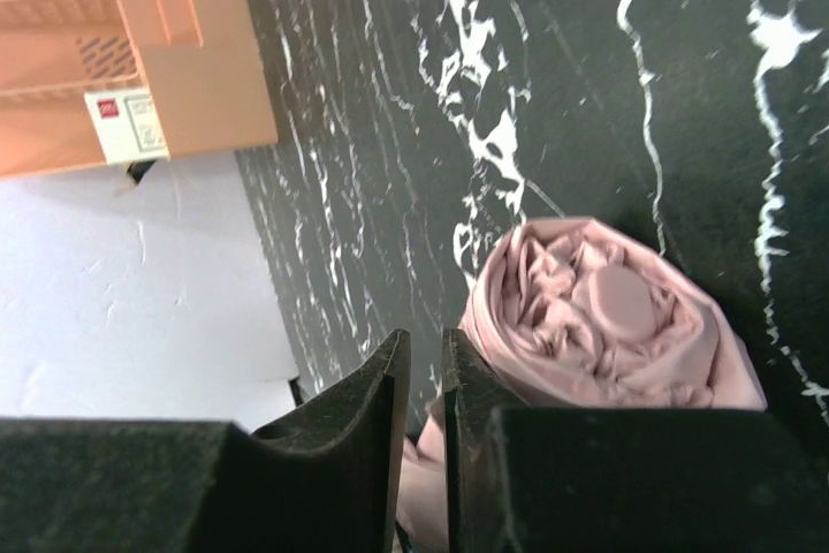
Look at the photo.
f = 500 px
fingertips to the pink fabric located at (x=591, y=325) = 2.0 in
